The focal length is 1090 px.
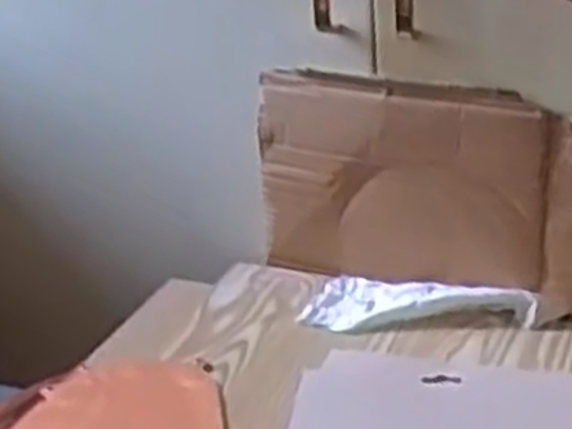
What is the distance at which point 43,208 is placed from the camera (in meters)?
1.367

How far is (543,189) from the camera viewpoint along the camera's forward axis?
2.799 ft

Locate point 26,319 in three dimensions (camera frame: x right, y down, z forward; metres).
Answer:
(-0.307, 0.125, 1.364)

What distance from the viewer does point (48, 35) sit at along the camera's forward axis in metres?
1.327

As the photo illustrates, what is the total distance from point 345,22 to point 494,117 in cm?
14.5

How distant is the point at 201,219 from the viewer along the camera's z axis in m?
1.518

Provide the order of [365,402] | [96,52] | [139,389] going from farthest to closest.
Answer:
[96,52]
[139,389]
[365,402]

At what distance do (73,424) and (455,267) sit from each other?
33.3 cm

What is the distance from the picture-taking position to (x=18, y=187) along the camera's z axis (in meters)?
1.338

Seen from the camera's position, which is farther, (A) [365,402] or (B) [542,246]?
(B) [542,246]

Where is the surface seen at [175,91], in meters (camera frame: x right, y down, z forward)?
(-0.144, -0.163, 1.473)

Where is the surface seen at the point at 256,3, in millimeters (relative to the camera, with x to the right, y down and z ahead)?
(-39, -287, 1496)

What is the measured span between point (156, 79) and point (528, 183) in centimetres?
71.2

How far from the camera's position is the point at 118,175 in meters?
1.437

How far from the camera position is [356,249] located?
952mm

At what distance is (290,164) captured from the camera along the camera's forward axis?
952mm

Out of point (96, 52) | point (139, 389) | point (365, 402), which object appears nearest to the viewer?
point (365, 402)

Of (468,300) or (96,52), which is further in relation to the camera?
(96,52)

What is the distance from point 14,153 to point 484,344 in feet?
2.261

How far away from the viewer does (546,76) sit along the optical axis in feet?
2.779

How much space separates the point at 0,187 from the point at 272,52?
1.364ft

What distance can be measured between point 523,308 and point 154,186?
70.7 cm

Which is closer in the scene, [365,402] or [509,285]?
[365,402]
